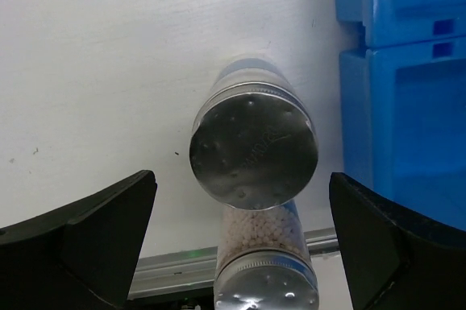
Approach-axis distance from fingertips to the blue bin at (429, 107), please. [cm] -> 12.3 centimeters.
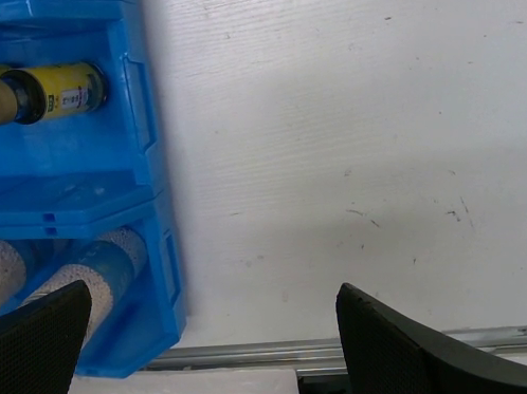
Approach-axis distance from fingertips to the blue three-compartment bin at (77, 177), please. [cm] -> 22.4 centimeters.
